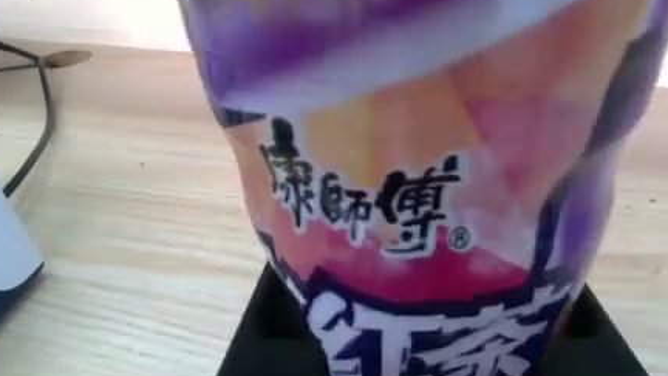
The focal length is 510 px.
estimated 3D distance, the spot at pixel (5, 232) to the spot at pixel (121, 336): 0.07 metres.
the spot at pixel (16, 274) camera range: 0.24 metres.
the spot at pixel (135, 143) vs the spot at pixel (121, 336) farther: The spot at pixel (135, 143).
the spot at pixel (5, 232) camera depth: 0.24 metres.
